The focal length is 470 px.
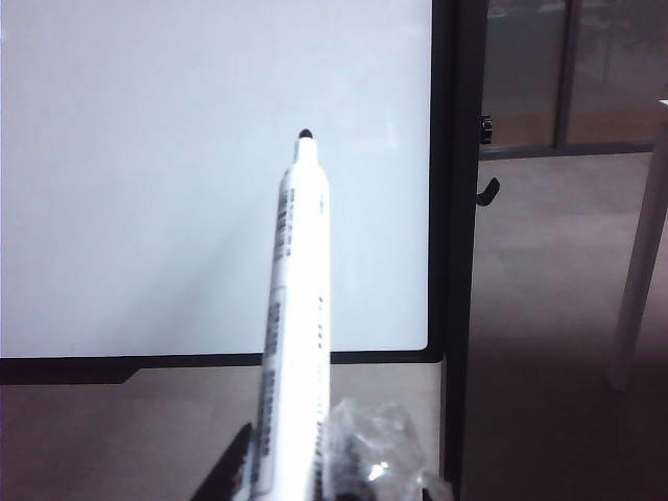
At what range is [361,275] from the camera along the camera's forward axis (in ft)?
1.485

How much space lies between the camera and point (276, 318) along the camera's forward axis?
0.355 feet

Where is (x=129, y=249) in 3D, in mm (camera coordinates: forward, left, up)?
(453, 200, -1)

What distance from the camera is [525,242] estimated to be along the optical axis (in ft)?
6.919

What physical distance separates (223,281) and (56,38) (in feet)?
0.791

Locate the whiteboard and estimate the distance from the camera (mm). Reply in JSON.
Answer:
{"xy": [157, 157], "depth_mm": 408}

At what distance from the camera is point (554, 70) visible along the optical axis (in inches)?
105.62

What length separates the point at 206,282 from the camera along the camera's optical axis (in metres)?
0.466

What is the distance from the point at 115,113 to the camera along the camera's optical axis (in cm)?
39.2

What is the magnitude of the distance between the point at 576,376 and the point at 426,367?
1118mm

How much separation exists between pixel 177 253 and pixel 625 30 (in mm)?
2958

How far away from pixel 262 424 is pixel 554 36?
3021 mm

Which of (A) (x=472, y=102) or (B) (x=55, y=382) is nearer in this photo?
(A) (x=472, y=102)

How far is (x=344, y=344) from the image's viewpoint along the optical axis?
49.3cm

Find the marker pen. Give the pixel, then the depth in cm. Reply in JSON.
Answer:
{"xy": [294, 313], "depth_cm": 10.7}

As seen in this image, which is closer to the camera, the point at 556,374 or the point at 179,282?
the point at 179,282

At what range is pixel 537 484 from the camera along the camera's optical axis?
110.3 centimetres

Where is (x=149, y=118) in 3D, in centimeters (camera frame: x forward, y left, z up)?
(39.2, 15.6, 10.7)
